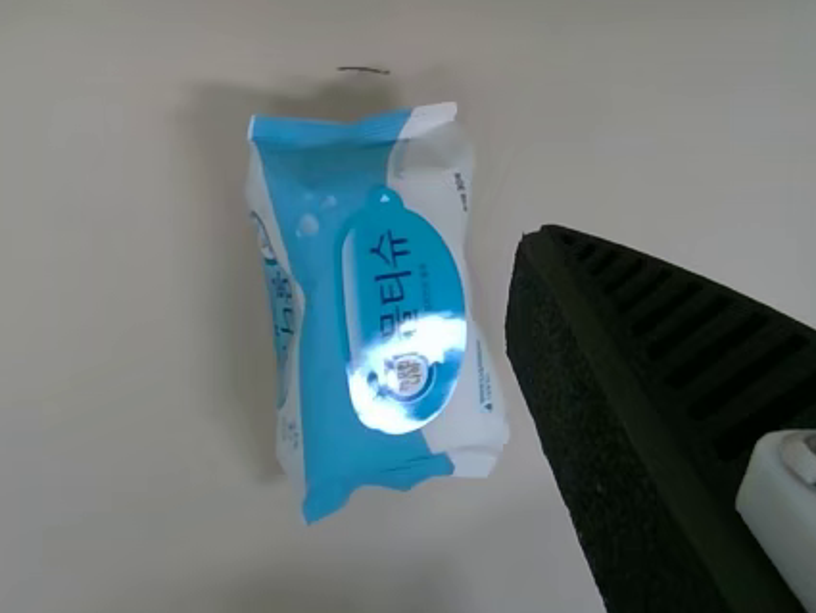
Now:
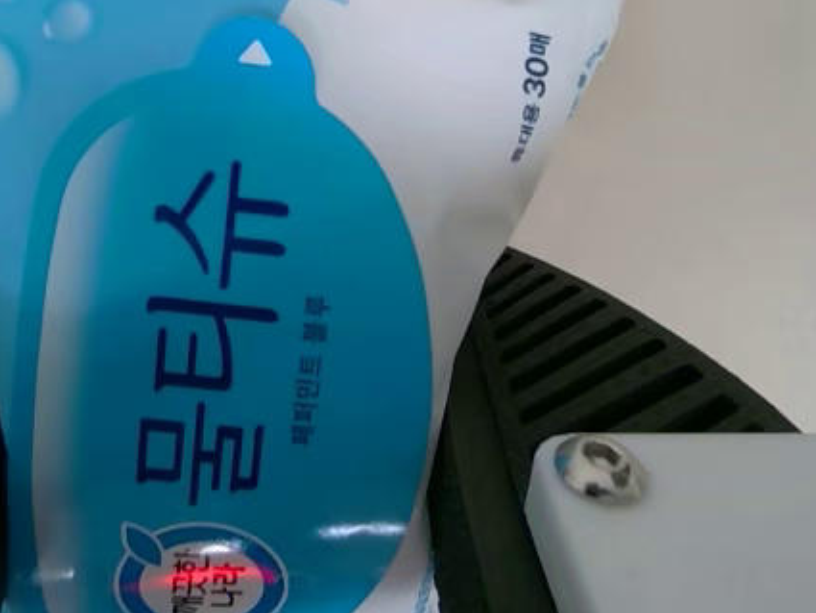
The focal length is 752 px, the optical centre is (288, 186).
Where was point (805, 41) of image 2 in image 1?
[516, 84]
